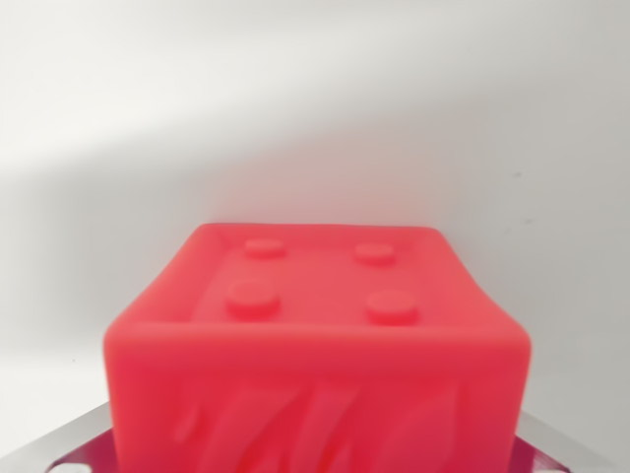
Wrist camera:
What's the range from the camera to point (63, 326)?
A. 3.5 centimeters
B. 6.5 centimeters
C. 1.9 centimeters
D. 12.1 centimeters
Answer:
D.
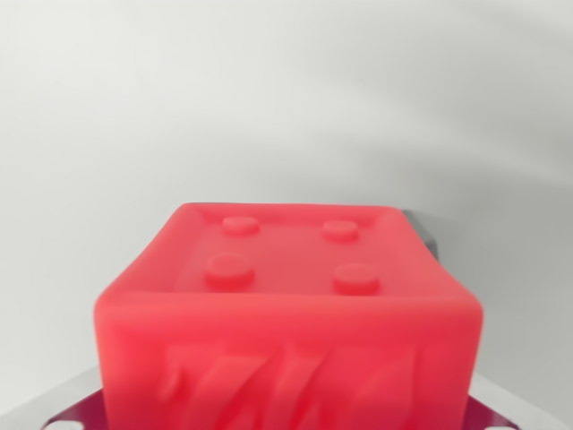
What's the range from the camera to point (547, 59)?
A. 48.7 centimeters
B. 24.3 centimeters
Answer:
B.
